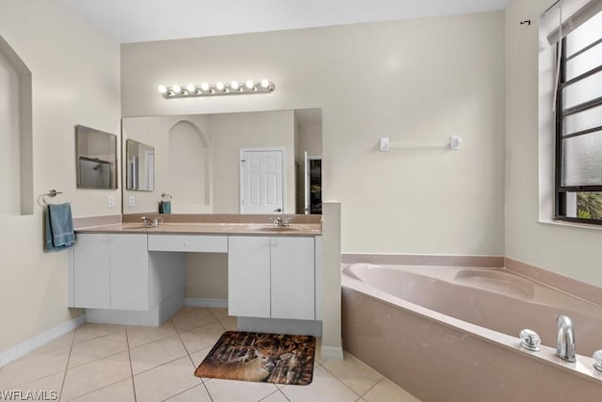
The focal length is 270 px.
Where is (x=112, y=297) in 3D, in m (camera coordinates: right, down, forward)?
(-1.45, 0.74, 2.06)

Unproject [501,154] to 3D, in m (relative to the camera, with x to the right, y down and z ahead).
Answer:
(1.58, -0.37, 2.15)

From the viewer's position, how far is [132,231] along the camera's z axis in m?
2.06

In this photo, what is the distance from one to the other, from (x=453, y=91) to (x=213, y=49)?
2.11 metres

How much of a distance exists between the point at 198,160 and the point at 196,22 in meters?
1.15

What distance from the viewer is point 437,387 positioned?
1297 millimetres

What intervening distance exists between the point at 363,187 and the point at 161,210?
1.90 metres

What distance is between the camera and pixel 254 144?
7.85ft

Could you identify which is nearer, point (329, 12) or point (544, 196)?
point (544, 196)

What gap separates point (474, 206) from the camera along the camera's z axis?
2.18 metres

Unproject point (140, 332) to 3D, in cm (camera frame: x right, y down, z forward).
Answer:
(-125, 102, 209)

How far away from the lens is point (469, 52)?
2.16 m

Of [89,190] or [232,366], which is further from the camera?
[89,190]

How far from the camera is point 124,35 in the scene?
2422 millimetres

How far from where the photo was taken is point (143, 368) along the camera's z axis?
1.62 meters

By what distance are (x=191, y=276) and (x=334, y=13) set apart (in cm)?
261

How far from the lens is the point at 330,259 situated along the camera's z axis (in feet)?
5.67

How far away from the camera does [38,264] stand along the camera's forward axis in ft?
6.11

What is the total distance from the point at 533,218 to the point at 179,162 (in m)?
2.85

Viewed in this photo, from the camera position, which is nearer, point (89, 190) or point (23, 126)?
point (23, 126)

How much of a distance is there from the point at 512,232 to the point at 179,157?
287cm
